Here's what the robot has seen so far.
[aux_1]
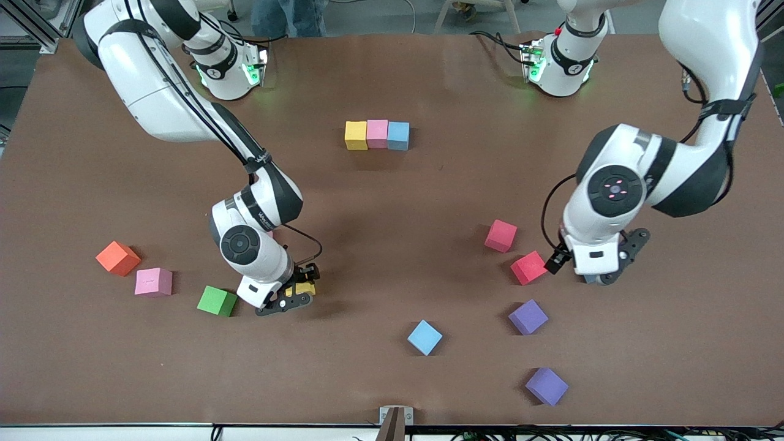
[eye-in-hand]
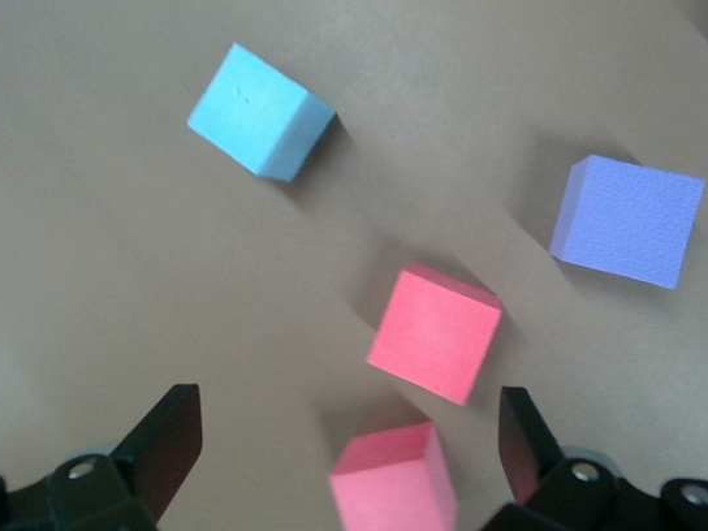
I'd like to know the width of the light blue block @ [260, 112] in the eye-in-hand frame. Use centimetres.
About 8.0 centimetres.
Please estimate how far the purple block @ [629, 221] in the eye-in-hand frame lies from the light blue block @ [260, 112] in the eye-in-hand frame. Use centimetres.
About 22.3 centimetres.
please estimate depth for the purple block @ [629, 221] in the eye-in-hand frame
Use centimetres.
About 26.9 centimetres.
